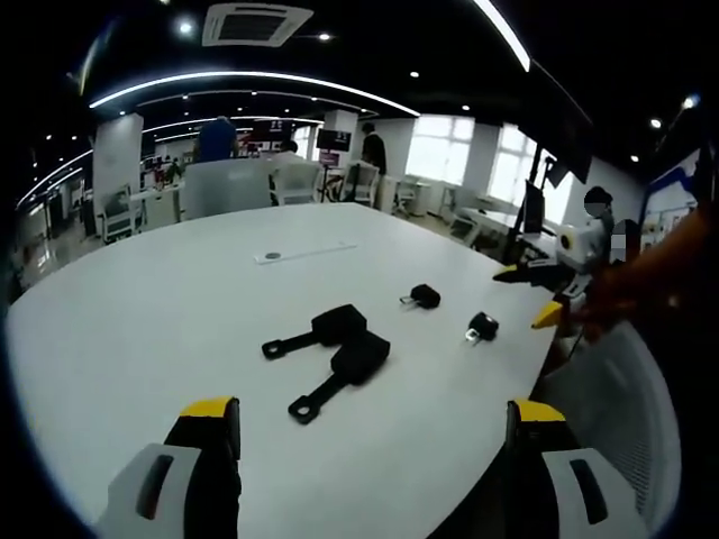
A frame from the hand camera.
> Work out how far pixel x=475, y=436 is from the camera's viewpoint. Measure in m.
0.222 metres
> Work out how far pixel x=266, y=349 is from the camera's viewpoint. Measure in m.
0.294 metres
> Work out how far pixel x=564, y=299 is from the camera's viewpoint. Measure in m.
0.240 metres
> Work out how far pixel x=361, y=173 is from the camera's viewpoint. Measure in m.
2.729 metres
> Work out how far pixel x=460, y=138 is from the camera's viewpoint. Measure in m.
3.921 metres
